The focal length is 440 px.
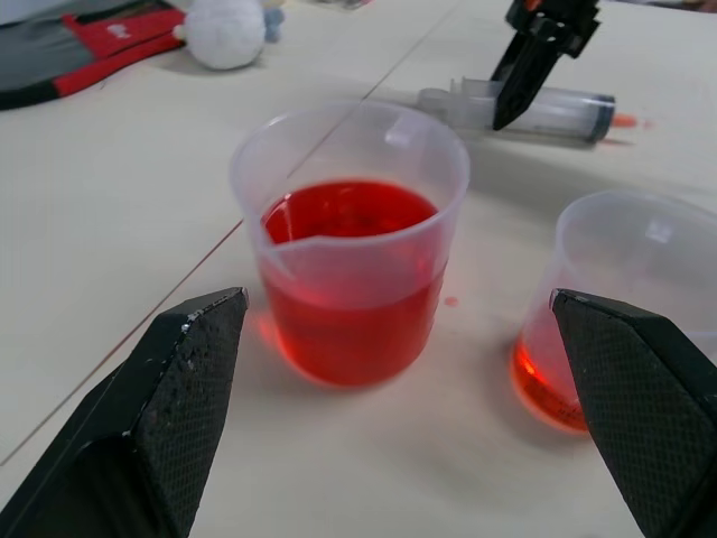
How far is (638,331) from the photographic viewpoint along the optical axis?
7.2cm

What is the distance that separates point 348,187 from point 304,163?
0.081ft

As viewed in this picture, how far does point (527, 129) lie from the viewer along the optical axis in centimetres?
36.0

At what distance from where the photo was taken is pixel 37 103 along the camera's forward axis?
39.9 centimetres

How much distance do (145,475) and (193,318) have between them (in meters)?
0.025

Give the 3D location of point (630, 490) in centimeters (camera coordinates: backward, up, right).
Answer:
(-7.3, -3.6, 4.5)

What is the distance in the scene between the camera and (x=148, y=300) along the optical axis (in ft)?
0.822

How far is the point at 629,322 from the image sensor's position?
0.074m

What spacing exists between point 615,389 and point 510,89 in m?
0.304

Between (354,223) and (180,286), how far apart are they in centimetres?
11.2

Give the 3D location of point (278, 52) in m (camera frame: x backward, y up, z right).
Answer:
(-0.475, 0.237, -0.087)

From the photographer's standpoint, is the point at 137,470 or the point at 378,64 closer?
the point at 137,470

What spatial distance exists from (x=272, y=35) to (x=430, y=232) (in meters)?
0.365

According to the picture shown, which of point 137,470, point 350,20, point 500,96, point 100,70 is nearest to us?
point 137,470

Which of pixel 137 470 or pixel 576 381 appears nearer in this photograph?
pixel 137 470

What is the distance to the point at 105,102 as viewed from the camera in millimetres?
404

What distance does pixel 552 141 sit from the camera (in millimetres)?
360

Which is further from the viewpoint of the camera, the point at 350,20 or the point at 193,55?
the point at 350,20

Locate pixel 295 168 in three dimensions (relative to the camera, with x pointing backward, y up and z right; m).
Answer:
(-0.209, 0.048, -0.030)

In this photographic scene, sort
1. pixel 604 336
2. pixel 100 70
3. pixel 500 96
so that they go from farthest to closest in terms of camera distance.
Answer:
pixel 100 70
pixel 500 96
pixel 604 336

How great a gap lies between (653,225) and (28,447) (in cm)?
28.9

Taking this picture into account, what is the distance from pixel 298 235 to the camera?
8.43 inches

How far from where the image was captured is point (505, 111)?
1.118ft
